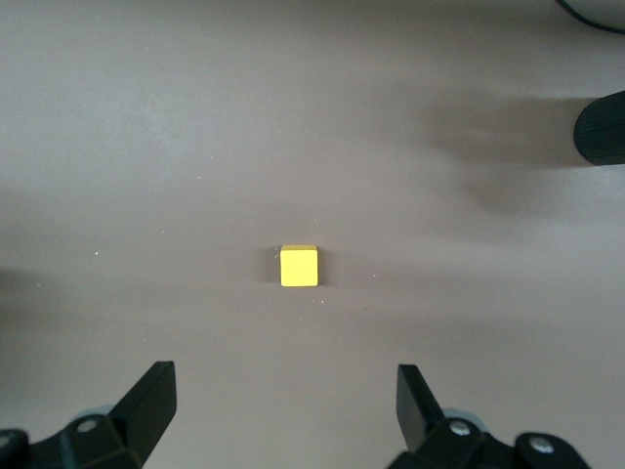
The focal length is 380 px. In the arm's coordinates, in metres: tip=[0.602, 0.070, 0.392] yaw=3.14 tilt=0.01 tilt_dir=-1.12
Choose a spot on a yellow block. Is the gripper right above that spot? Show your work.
Yellow block: at (298, 259)
Going straight down, the gripper lands at: (306, 253)
Offset right in the image ≈ -0.010 m
Offset up in the image ≈ -0.007 m
Image right, in the arm's axes = (cos(yaw), sin(yaw)) = (cos(3.14), sin(3.14)) = (-1.000, 0.002)
Image up, in the arm's axes = (-sin(yaw), cos(yaw)) = (-0.002, -1.000)
Move = offset right × image right + offset up × image up = -0.010 × (-1.000, 0.002) + (-0.007) × (-0.002, -1.000) = (0.010, 0.007) m
New position = tip + move = (0.602, 0.070) + (0.010, 0.007) = (0.612, 0.077) m
Length of the move = √(0.010² + 0.007²) = 0.012 m
Lined up (within 0.02 m)? 0.012 < 0.02, so yes
